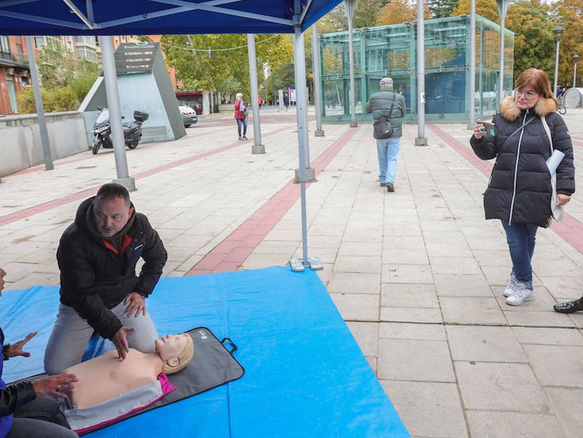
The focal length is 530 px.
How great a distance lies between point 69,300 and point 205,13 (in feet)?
10.5

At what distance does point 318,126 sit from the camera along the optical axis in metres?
19.7

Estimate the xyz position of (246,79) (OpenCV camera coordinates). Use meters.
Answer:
(-4.06, -12.39, 47.98)

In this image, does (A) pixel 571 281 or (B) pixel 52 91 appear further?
(B) pixel 52 91

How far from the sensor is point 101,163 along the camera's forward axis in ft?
50.1

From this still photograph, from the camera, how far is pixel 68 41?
51445 mm

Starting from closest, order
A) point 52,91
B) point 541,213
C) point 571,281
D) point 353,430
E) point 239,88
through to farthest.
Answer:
point 353,430
point 541,213
point 571,281
point 52,91
point 239,88

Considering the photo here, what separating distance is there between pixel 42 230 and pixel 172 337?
4.86 metres

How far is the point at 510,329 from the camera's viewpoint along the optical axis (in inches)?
157

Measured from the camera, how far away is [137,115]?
1846cm

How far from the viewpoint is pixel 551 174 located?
160 inches

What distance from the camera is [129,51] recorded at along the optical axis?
2078 cm

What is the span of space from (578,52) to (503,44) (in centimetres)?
2541

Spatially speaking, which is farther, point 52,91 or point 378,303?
point 52,91

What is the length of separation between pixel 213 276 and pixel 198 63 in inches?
1452

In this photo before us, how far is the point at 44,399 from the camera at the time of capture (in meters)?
2.65

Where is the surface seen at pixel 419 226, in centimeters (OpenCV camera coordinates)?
(163, 10, 702)

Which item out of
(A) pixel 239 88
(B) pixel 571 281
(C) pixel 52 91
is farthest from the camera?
(A) pixel 239 88

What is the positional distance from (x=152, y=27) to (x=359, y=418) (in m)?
4.18

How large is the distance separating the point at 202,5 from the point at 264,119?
112 ft

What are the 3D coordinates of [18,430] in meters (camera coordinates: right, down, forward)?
(-1.24, 0.96, 2.30)

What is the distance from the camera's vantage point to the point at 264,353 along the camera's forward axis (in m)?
3.55

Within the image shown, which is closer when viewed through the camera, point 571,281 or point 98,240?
point 98,240
